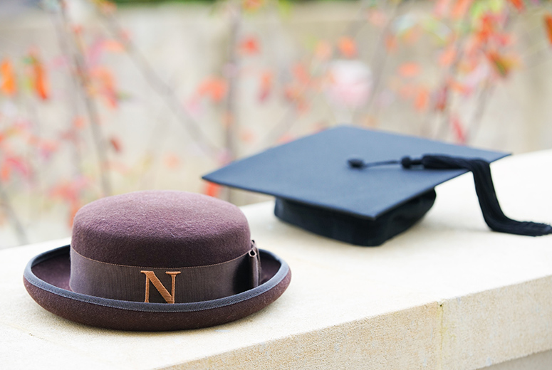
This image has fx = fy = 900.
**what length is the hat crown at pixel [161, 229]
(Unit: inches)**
It measures roughly 7.3 inches.

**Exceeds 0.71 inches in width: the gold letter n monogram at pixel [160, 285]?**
yes

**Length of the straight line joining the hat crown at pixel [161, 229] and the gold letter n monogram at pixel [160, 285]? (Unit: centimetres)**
Just about 5.8 centimetres.

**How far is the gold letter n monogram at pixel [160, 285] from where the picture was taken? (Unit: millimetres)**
The depth is 919 millimetres.

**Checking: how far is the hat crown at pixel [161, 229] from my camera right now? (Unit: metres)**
Close to 0.927 metres.

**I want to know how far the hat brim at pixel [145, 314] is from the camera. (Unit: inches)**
Depth: 35.8 inches.

